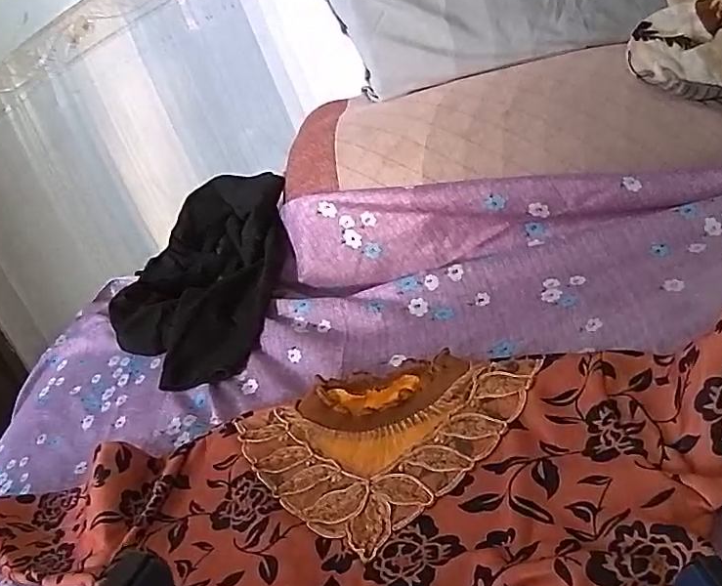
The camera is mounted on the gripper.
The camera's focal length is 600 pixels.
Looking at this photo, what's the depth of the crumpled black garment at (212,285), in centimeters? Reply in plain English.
Relative to the camera, the crumpled black garment at (212,285) sits at a depth of 80.2 cm.
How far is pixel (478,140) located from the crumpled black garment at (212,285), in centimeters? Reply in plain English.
The straight-line distance between pixel (478,140) and the crumpled black garment at (212,285) is 39.9 cm.
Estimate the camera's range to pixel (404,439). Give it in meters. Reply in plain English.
In camera coordinates, pixel (404,439) has a depth of 0.491 m.
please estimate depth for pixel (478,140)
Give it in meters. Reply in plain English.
Pixel (478,140) appears at a camera distance of 0.739 m.
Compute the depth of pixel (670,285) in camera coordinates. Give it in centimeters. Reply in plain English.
Pixel (670,285) is at a depth of 55.3 cm.
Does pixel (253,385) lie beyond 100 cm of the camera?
No.
